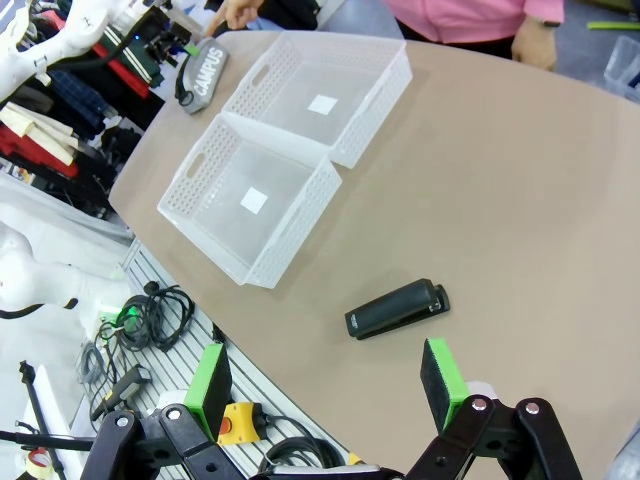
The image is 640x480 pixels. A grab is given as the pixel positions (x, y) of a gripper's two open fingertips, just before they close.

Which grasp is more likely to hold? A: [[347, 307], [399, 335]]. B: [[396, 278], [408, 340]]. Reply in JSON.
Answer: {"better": "B", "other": "slips"}

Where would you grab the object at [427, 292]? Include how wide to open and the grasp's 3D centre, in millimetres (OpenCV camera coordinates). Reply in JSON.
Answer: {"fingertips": [[378, 292], [419, 329]], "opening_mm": 68, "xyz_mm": [89, 72, 408]}

